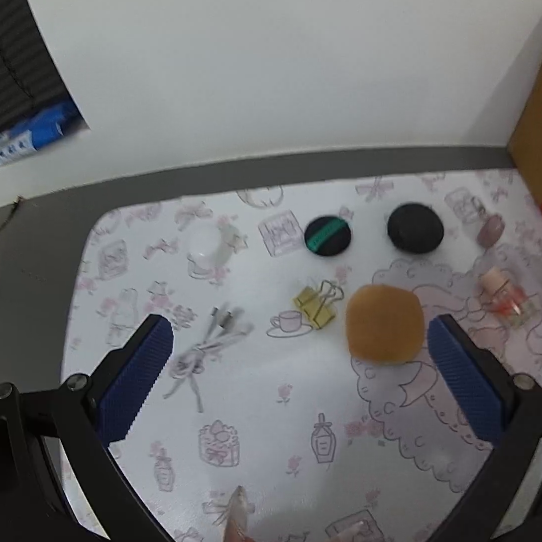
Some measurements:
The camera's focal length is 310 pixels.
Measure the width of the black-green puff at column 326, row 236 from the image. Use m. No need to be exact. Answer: 0.04 meters.
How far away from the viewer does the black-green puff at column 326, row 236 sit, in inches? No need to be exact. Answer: 10 inches.
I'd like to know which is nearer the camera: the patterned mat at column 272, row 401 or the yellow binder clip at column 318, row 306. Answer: The patterned mat.
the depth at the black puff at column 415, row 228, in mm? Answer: 258 millimeters.
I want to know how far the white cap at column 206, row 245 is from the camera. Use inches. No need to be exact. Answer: 10 inches.
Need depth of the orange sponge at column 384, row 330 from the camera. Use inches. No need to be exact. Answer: 8 inches.
